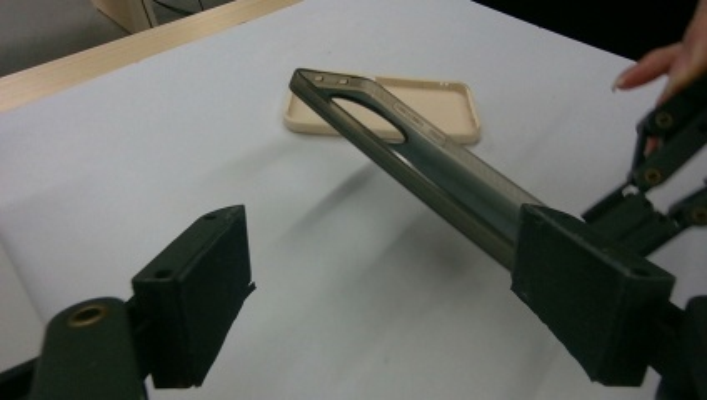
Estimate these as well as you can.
Report the depth value at pixel (345, 69). -> about 371mm
Report the depth value at the grey case at pixel (417, 154). -> about 226mm
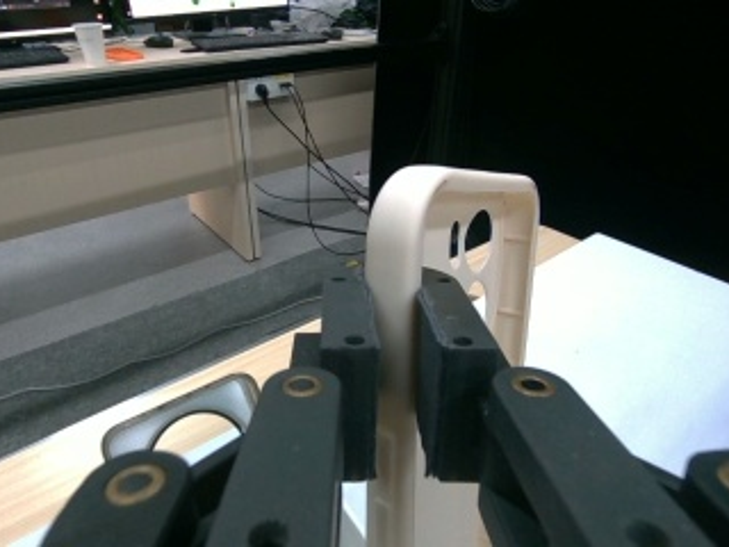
Report the depth value at the case at pixel (456, 215). -> about 152mm
Report the depth value at pixel (89, 226). -> about 2117mm
